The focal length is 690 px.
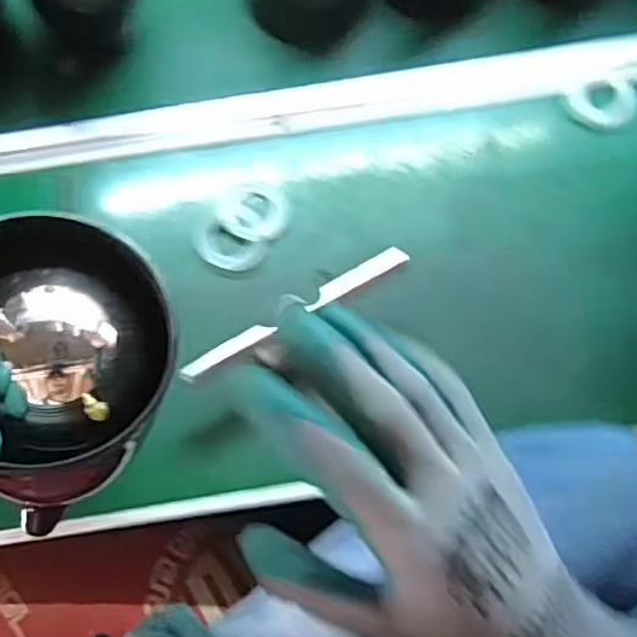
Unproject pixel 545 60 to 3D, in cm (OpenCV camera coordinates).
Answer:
(22.0, -26.1, 74.0)

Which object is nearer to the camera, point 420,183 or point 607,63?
point 420,183

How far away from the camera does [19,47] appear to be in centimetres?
62.7

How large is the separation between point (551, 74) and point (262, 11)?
294 millimetres

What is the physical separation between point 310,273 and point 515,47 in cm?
34.2

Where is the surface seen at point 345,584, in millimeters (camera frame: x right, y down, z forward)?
(8, 109, 291)

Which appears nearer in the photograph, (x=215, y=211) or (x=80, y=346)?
(x=80, y=346)

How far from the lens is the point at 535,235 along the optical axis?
2.155 feet

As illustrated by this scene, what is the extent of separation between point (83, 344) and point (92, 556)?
0.33 metres

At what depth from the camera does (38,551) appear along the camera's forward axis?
0.58 meters

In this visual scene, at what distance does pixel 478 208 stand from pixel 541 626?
17.47 inches

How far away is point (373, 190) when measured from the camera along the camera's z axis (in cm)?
65.3

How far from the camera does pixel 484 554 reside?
0.27 m

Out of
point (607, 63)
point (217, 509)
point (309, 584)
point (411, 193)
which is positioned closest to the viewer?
point (309, 584)

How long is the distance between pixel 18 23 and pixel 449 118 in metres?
0.42

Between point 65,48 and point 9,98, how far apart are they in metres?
0.08

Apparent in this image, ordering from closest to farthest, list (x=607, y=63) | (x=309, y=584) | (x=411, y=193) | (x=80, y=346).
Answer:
(x=309, y=584) → (x=80, y=346) → (x=411, y=193) → (x=607, y=63)

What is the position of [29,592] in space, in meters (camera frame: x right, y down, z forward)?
(-0.253, 0.238, 0.568)

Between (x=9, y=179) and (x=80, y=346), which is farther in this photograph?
(x=9, y=179)

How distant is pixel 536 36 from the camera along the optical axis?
75.0 cm

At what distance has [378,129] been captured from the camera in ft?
2.25

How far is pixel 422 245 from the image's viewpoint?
0.65 m

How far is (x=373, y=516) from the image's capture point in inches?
10.22
